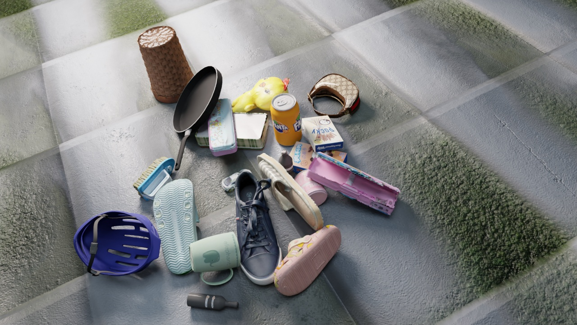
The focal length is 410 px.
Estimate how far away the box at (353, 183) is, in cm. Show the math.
Edges: (310, 162), (395, 203)
True size parallel to the image plane ≈ 23.1 cm
Size in the image = √((395 − 310)² + (203 − 162)²) = 94 px
Depth = focal length × true size ÷ size in the image = 410 × 23.1 ÷ 94 = 100.8 cm
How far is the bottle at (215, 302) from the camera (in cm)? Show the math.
Edges: (186, 299), (238, 305)
True size parallel to the image plane ≈ 11.5 cm
Size in the image = √((238 − 186)² + (305 − 299)²) = 52 px
Depth = focal length × true size ÷ size in the image = 410 × 11.5 ÷ 52 = 90.7 cm
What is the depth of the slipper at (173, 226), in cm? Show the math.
Edges: (170, 181), (186, 273)
True size parallel to the image plane ≈ 23.1 cm
Size in the image = √((186 − 170)² + (273 − 181)²) = 93 px
Depth = focal length × true size ÷ size in the image = 410 × 23.1 ÷ 93 = 101.8 cm
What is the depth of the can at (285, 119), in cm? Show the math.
Edges: (281, 93), (292, 145)
True size parallel to the image plane ≈ 15.0 cm
Size in the image = √((292 − 281)² + (145 − 93)²) = 53 px
Depth = focal length × true size ÷ size in the image = 410 × 15.0 ÷ 53 = 116.0 cm
